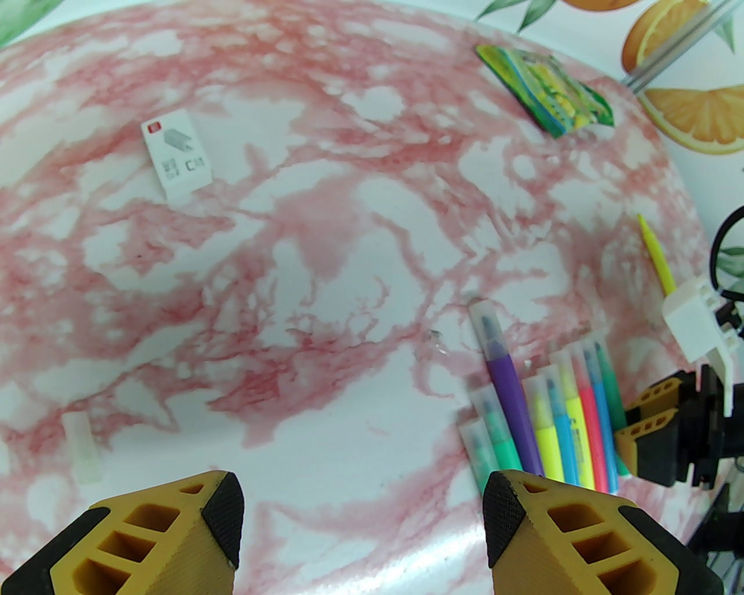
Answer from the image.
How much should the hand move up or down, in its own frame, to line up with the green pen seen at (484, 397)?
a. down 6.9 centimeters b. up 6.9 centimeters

a

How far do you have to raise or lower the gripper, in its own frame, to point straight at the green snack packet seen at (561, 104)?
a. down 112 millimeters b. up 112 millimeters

b

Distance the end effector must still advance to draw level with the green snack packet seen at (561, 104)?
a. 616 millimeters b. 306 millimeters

b

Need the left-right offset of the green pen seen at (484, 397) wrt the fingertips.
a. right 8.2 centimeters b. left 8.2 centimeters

a

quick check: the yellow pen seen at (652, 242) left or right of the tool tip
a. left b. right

b

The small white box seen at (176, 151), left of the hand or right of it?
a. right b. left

b

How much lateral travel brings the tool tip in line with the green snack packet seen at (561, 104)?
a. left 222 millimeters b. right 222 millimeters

b

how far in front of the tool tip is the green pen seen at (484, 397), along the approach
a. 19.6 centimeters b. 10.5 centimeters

b

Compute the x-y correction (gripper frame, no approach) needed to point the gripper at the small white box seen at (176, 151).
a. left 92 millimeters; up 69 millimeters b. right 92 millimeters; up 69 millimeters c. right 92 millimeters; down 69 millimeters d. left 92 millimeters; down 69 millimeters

a

